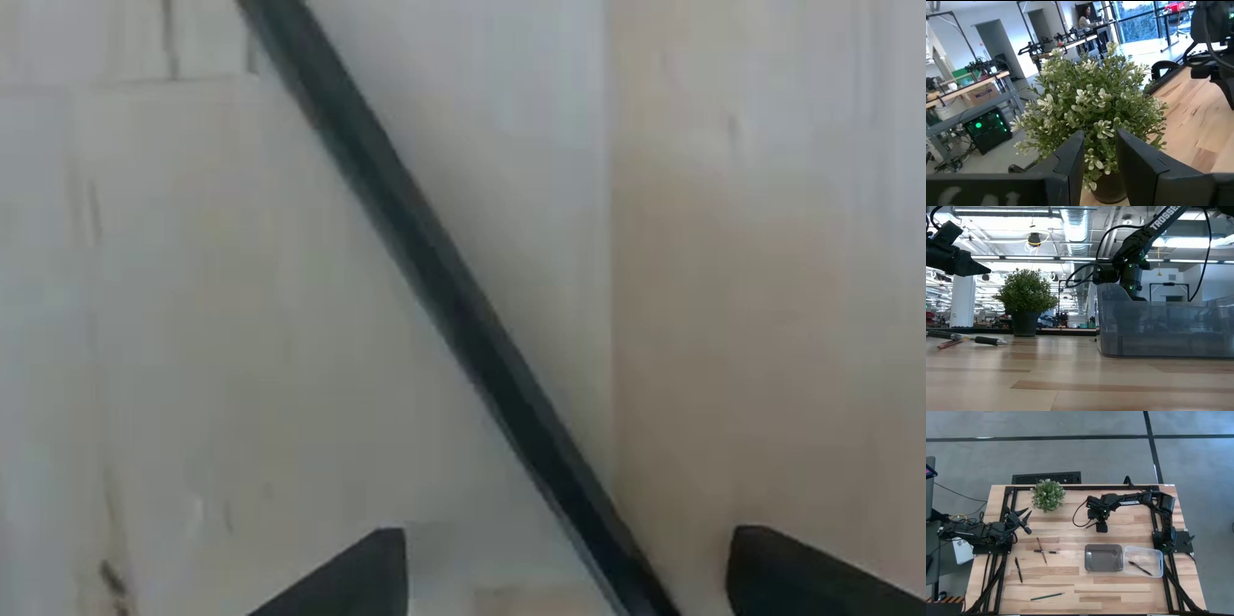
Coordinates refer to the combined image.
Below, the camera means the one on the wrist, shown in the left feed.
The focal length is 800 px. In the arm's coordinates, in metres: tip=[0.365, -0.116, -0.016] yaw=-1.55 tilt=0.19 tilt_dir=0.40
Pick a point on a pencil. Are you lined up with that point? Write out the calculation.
Pencil: pixel (506, 425)
Spot straight below the gripper: (572, 549)
Error right in the image ≈ -0.010 m
Error up in the image ≈ 0.018 m
Image right, in the arm's axes = (cos(yaw), sin(yaw)) = (cos(-1.55), sin(-1.55)) = (0.021, -1.000)
Image up, in the arm's axes = (-sin(yaw), cos(yaw)) = (1.000, 0.021)
Move = error right × image right + error up × image up = -0.010 × (0.021, -1.000) + 0.018 × (1.000, 0.021) = (0.018, 0.010) m
Target = tip + move = (0.365, -0.116) + (0.018, 0.010) = (0.383, -0.106) m
Distance to move = √(0.018² + 0.010²) = 0.021 m
Lined up (within 0.02 m)? 0.021 ≥ 0.02, so no
